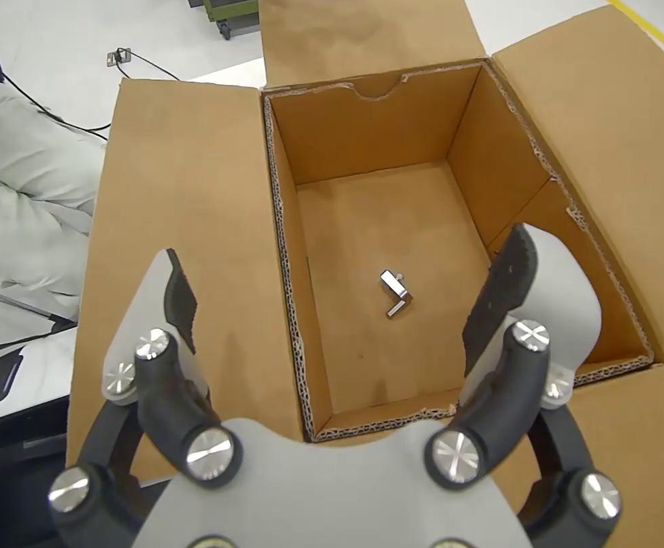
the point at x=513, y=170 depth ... 292 mm.
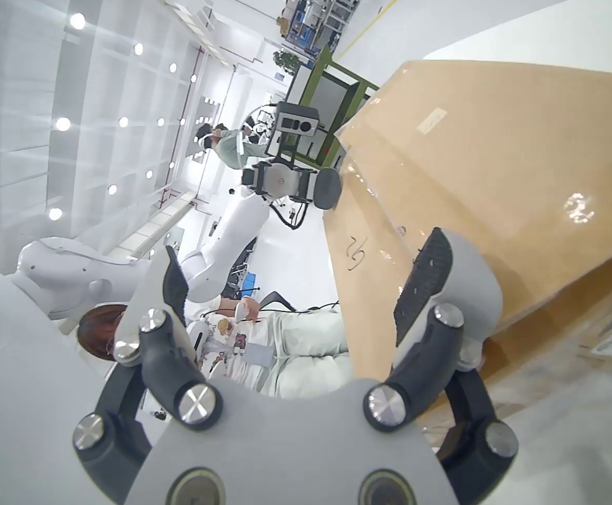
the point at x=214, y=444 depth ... 54 mm.
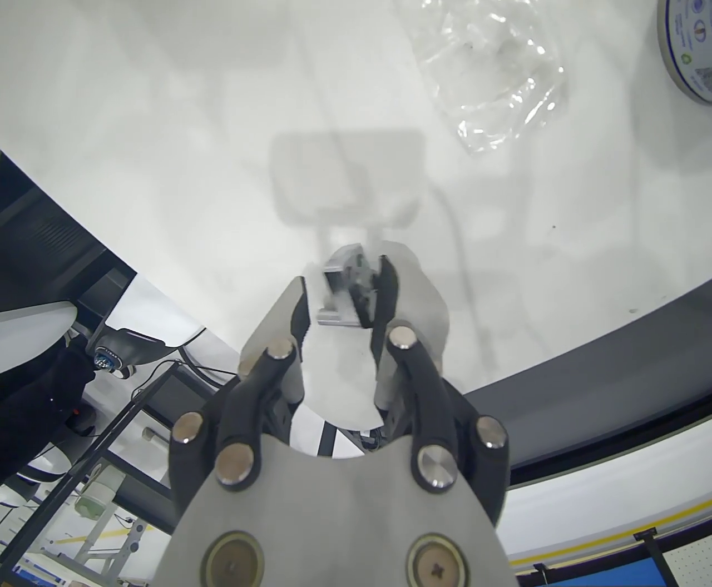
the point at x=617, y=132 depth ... 92 mm.
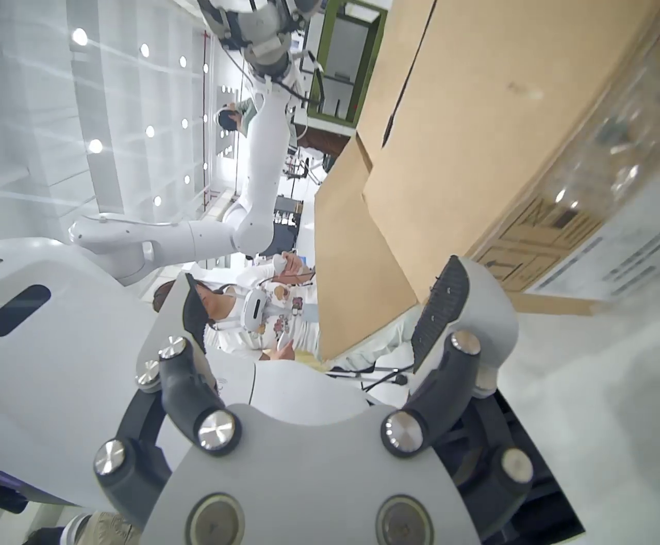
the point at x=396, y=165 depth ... 197 mm.
